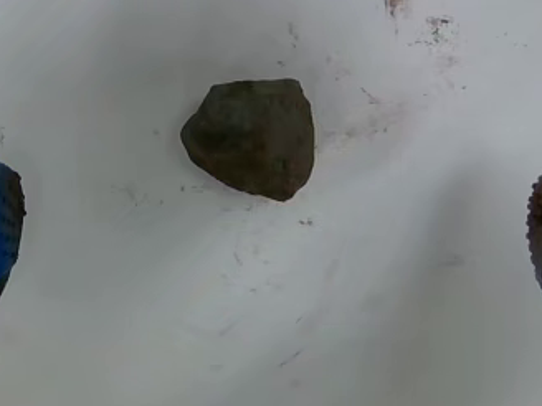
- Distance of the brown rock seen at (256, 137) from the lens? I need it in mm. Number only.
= 114
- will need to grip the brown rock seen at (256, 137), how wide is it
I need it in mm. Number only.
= 25
